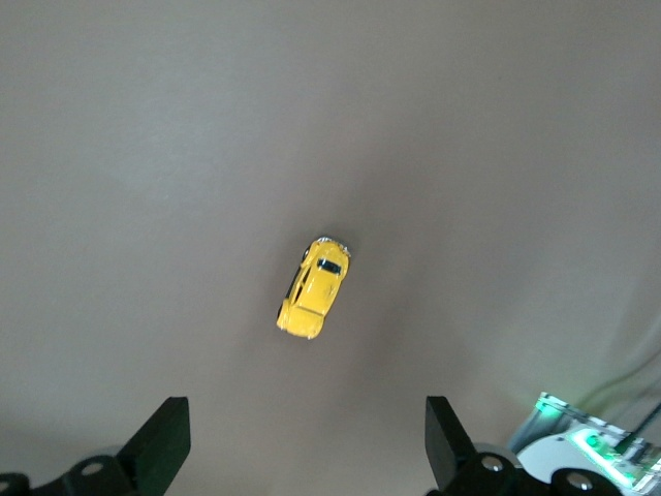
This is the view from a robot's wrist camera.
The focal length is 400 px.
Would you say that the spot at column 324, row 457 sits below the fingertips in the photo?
Yes.
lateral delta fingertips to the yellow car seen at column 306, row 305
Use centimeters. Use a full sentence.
To be in line with the yellow car seen at column 306, row 305, the fingertips should slide 1.7 centimeters left.
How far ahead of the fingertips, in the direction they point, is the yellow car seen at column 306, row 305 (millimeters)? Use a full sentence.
The approach-axis offset between the TCP and the yellow car seen at column 306, row 305 is 235 millimeters.
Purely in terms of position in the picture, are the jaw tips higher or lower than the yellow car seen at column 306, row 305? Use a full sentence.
In the picture, the jaw tips appear lower than the yellow car seen at column 306, row 305.
